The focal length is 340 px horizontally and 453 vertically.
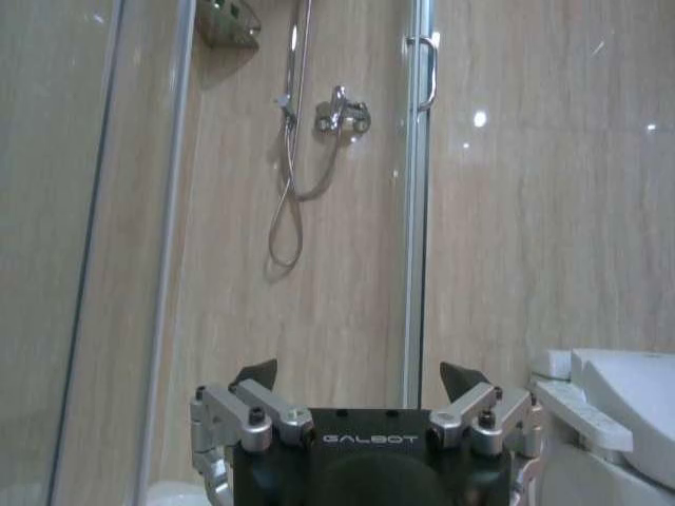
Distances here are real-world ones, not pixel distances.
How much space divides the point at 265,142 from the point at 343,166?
302 mm

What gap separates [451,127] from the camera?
1245 millimetres

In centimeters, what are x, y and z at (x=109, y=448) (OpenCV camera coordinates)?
(-60.4, 37.5, 89.5)

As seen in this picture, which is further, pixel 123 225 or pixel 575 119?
pixel 575 119

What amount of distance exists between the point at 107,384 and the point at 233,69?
93.5 cm

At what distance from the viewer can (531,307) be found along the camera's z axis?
44.82 inches

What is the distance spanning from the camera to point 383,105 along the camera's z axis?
1279 mm

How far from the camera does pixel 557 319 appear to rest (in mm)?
1126

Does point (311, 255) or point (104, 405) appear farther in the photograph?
point (311, 255)

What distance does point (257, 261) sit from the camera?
1224mm

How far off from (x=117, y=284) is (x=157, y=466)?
48.3 centimetres

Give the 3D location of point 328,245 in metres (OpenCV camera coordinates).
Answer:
(-0.042, -0.033, 1.217)

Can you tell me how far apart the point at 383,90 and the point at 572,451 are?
1026 millimetres

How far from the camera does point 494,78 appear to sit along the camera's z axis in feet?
4.10

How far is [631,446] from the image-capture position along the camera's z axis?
0.62m

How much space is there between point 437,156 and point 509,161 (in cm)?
25.3

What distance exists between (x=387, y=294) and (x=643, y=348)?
826mm

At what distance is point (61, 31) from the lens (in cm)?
52.9

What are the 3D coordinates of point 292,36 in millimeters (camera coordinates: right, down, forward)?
(-187, -653, 1350)

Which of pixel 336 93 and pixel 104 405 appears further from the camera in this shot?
pixel 336 93

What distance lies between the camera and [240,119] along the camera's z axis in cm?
130.6
